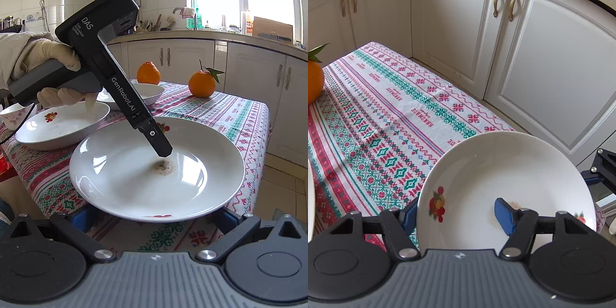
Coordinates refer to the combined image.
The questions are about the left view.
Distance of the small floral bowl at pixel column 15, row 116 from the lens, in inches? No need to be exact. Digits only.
12
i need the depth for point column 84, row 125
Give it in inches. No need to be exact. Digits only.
12
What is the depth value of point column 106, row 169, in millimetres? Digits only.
192
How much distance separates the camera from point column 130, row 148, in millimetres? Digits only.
226
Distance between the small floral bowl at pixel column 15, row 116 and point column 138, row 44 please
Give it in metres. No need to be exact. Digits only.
1.26
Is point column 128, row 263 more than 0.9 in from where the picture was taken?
yep
